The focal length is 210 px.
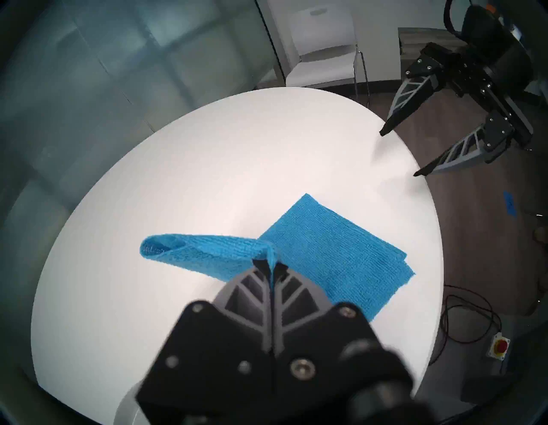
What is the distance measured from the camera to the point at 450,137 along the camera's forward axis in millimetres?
1127

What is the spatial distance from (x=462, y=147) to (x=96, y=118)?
1.02 m

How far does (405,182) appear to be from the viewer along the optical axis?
0.23 m

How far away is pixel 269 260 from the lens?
117 mm

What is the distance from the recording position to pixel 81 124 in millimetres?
627

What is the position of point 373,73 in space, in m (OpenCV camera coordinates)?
(0.817, -1.110, 1.522)

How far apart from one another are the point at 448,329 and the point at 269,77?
189.4 centimetres

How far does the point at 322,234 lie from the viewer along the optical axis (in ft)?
0.73

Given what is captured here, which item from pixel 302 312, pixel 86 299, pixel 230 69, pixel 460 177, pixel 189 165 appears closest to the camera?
pixel 302 312

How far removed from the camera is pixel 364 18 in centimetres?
121.8

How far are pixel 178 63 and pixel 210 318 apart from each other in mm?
1227

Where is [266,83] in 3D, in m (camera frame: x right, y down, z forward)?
(-0.047, -1.004, 1.564)

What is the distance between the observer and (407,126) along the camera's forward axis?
1.31 m

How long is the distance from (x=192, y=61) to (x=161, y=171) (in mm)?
873

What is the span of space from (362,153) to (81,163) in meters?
0.92

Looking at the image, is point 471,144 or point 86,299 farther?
point 86,299

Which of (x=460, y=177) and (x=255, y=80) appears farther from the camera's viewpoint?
(x=255, y=80)

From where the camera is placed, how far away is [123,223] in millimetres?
390

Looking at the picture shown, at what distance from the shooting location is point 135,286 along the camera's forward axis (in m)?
0.28

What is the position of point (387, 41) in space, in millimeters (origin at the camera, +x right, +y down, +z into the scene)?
(860, -1263, 1305)

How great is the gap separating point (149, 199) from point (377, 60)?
1.88 m

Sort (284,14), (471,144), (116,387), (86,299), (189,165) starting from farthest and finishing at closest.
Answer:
(284,14)
(189,165)
(86,299)
(116,387)
(471,144)

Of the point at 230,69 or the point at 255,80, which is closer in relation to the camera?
the point at 230,69
